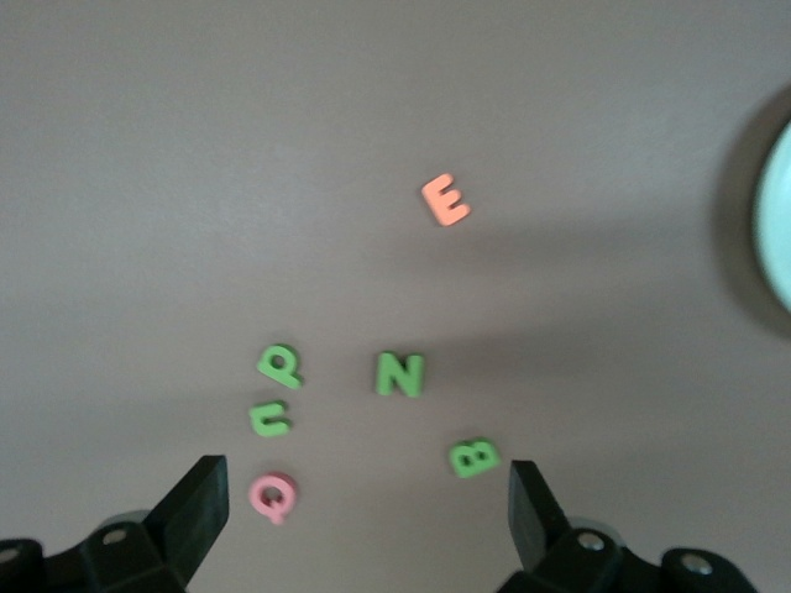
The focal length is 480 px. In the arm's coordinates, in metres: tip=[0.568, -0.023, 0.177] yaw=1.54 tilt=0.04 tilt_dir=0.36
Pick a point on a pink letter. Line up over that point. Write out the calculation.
Pink letter: pixel (273, 496)
Going straight down, the gripper lands at: (381, 358)
Offset right in the picture ≈ -0.085 m
Offset up in the picture ≈ -0.108 m
Picture right, in the arm's axes = (cos(yaw), sin(yaw)) = (cos(1.54), sin(1.54)) = (0.031, 1.000)
Picture up, in the arm's axes = (-sin(yaw), cos(yaw)) = (-1.000, 0.031)
Move = offset right * picture right + offset up * picture up = -0.085 * (0.031, 1.000) + (-0.108) * (-1.000, 0.031) = (0.105, -0.088) m
New position = tip + move = (0.568, -0.023) + (0.105, -0.088) = (0.673, -0.111) m
Length of the move = sqrt(0.105^2 + (-0.088)^2) = 0.137 m
Lined up before moving (within 0.02 m)? 0.137 >= 0.02, so no
